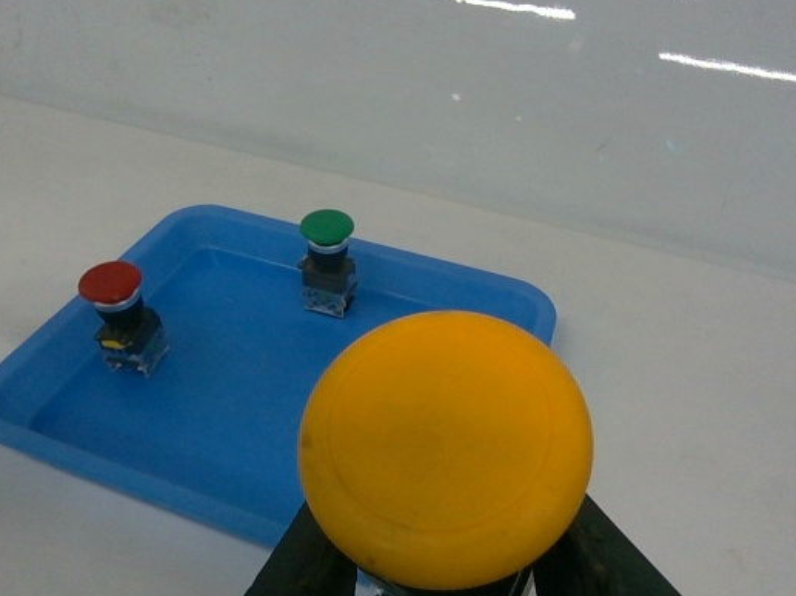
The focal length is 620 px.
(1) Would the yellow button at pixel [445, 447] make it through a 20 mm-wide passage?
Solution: no
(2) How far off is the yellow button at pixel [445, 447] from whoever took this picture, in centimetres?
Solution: 7.0
